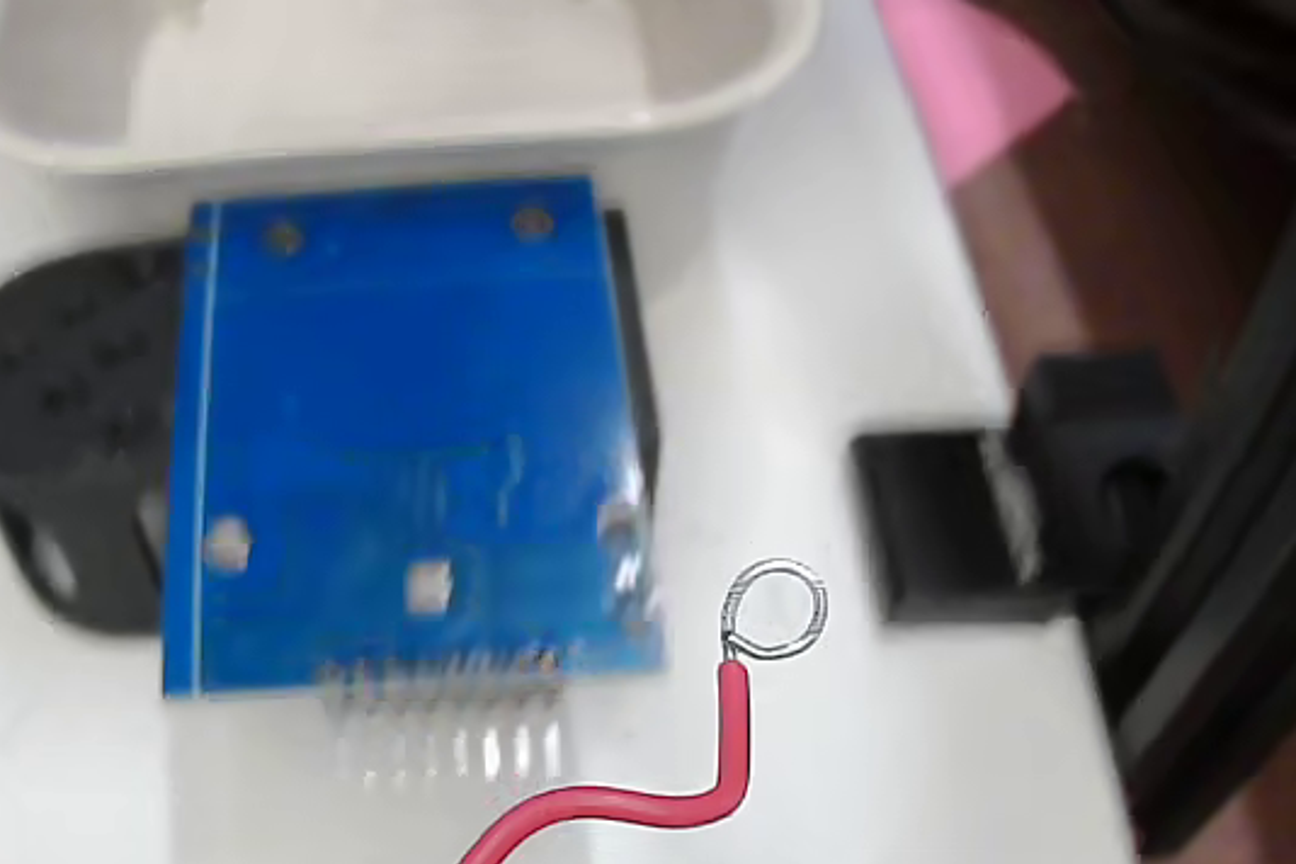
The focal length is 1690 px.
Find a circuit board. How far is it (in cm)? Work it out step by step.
Position in the image: (408, 474)
Endpoints: (173, 447), (650, 422)
Size in the image = sqrt((650 - 173)^2 + (447 - 422)^2) = 478 px
Real size: about 8.9 cm
Distance = focal length * real size / size in the image = 1690 * 8.9 / 478 = 31.5 cm
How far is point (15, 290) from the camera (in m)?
0.340
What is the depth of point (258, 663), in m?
0.279
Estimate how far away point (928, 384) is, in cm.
40.8
